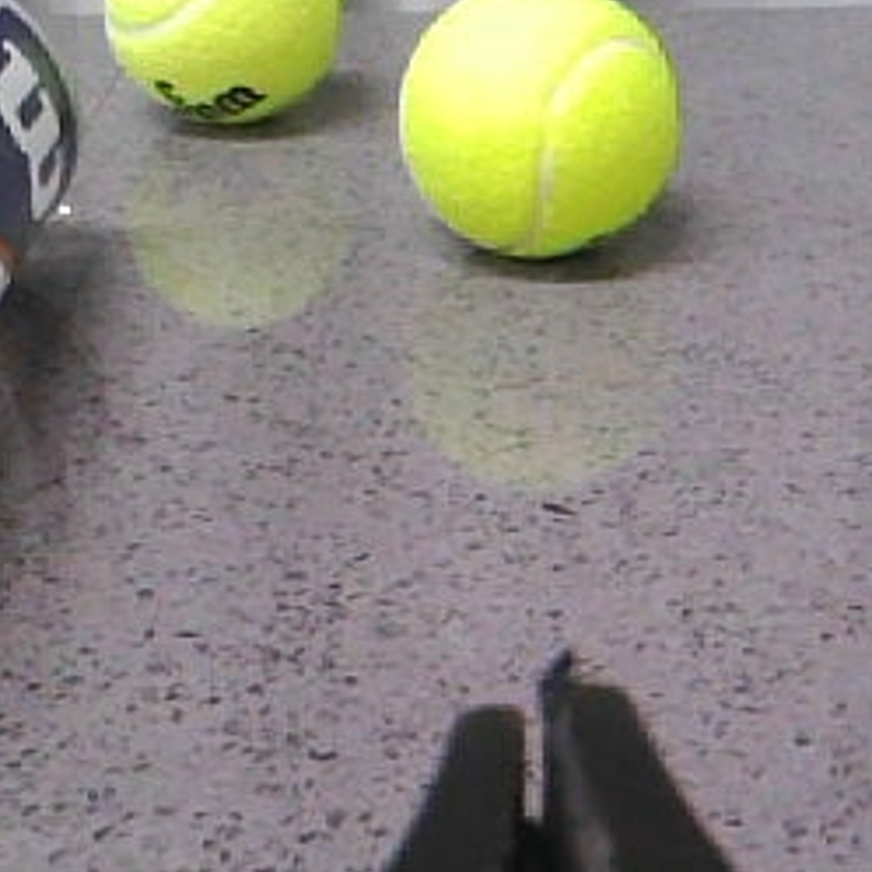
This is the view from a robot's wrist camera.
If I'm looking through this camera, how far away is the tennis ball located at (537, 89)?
about 39.6 cm
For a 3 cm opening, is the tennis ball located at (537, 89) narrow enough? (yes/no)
no
